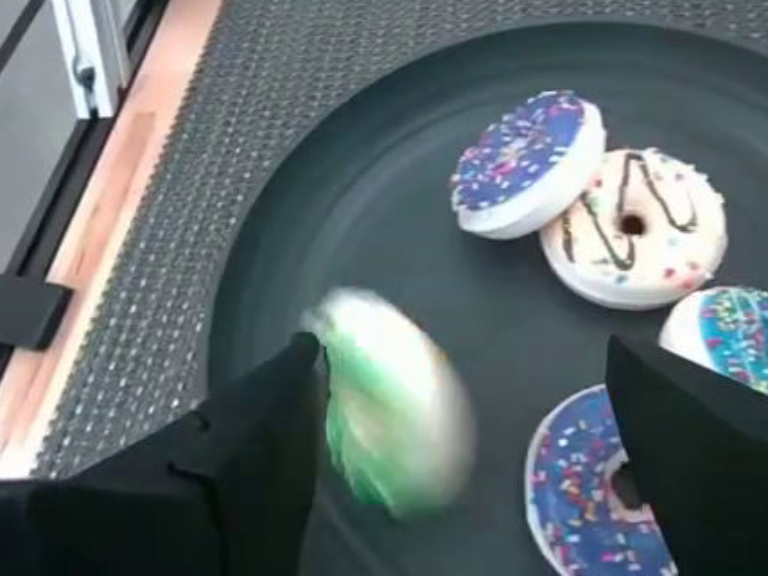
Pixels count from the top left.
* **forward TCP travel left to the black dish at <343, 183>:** 8.8 cm
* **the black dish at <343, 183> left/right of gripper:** left
